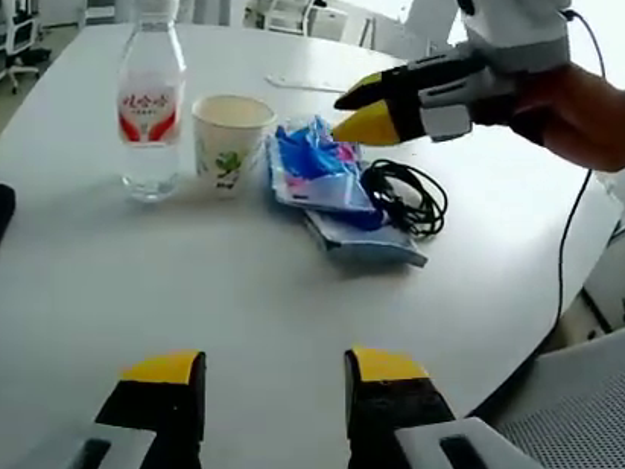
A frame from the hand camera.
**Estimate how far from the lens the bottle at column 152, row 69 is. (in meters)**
That's 0.201 m.

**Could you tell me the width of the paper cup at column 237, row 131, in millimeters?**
Somewhere near 56 mm.

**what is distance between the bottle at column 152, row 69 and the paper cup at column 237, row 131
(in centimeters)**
That's roughly 8.3 cm.

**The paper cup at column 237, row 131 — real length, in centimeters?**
9.3 cm or so.

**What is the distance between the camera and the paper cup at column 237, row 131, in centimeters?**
24.8 cm.

